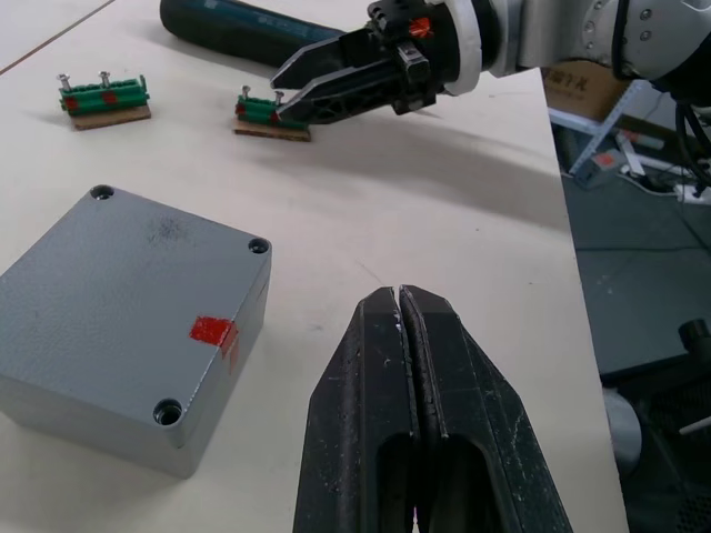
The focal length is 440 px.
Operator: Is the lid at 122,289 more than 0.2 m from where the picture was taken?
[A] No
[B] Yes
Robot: A
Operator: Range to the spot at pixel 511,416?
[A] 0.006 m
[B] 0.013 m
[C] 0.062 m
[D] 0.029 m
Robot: C
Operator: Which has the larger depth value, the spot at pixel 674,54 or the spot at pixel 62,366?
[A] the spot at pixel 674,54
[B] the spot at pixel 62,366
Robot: A
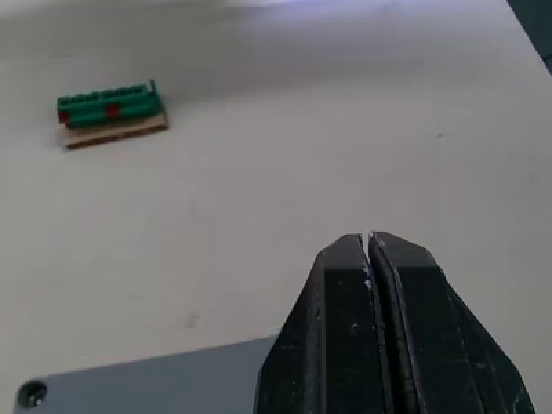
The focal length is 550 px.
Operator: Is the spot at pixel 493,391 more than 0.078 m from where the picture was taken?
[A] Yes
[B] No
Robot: B
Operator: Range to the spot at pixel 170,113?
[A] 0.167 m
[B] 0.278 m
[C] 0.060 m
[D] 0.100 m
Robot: B
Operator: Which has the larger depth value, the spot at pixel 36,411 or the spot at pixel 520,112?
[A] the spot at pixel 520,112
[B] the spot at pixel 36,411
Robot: A
